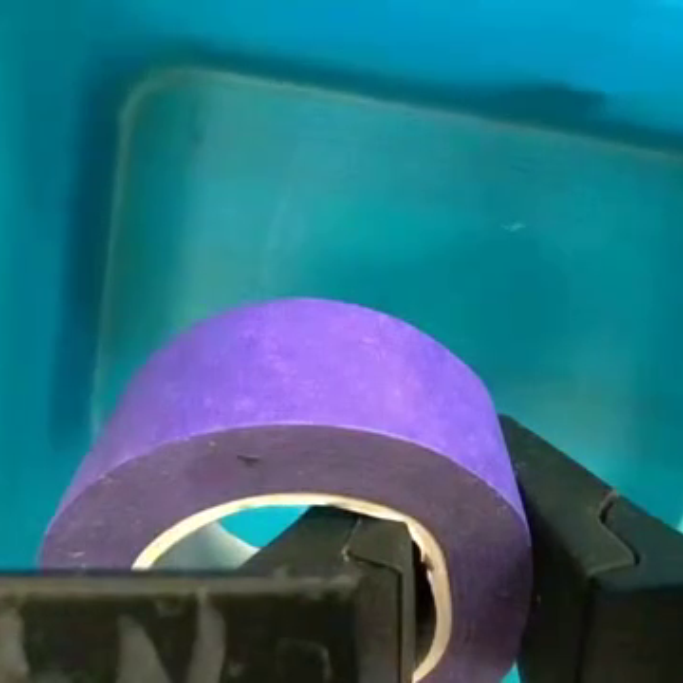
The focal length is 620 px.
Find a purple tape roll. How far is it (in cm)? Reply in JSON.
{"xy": [302, 397], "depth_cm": 6.6}
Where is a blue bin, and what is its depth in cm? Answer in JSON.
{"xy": [657, 192], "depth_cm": 16.0}
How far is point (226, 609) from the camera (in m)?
0.03
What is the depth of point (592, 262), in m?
0.16
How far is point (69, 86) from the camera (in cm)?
13.3
